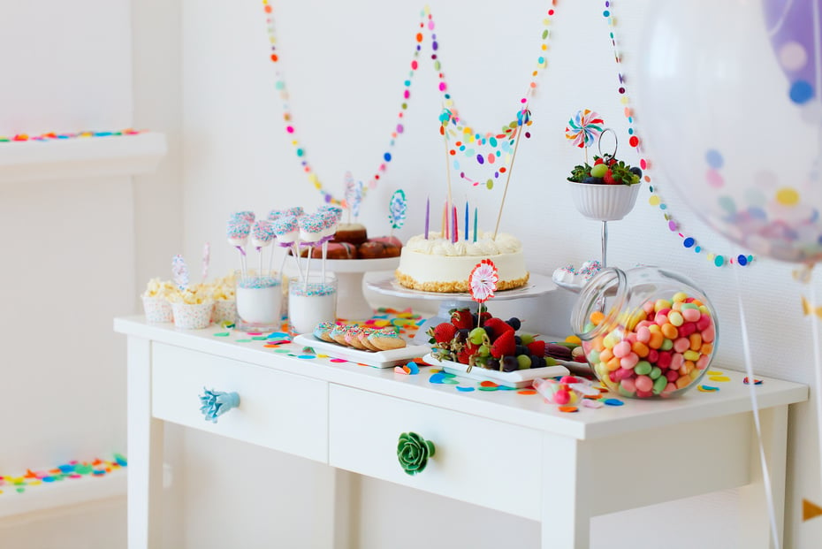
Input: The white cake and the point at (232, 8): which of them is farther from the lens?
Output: The point at (232, 8).
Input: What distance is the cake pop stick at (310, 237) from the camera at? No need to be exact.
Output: 2.8 m.
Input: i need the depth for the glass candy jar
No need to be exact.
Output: 2.4 m.
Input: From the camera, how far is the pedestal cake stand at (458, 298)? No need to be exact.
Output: 2.7 m.
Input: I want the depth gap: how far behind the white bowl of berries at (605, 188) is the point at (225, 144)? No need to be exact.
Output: 0.9 m.
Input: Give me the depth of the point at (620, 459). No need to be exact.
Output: 2.4 m.
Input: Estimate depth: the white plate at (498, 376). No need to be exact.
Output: 2.5 m.
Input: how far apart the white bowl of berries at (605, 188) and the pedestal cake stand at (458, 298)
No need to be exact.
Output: 0.3 m.
